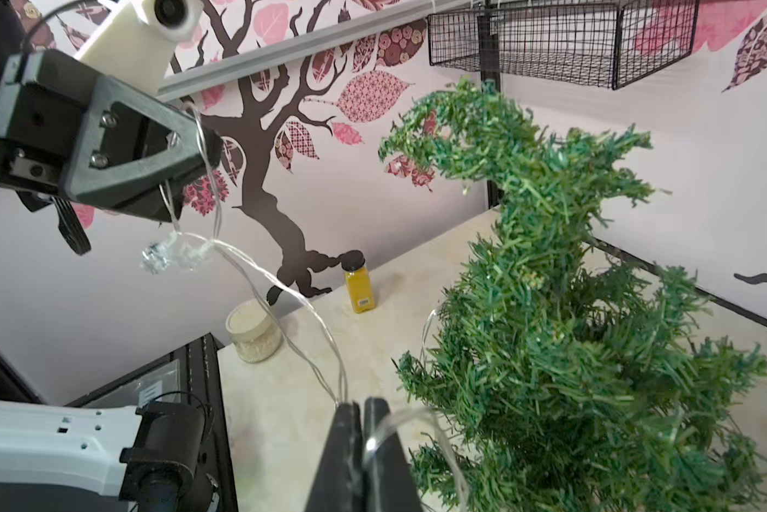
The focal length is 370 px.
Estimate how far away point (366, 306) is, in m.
0.691
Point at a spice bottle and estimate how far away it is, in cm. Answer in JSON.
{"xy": [352, 262], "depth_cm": 66.0}
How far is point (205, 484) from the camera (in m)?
0.436
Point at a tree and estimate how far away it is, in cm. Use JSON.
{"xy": [578, 392], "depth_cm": 19.1}
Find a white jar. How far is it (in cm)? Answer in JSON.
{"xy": [251, 328], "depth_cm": 62.1}
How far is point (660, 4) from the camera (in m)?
0.502
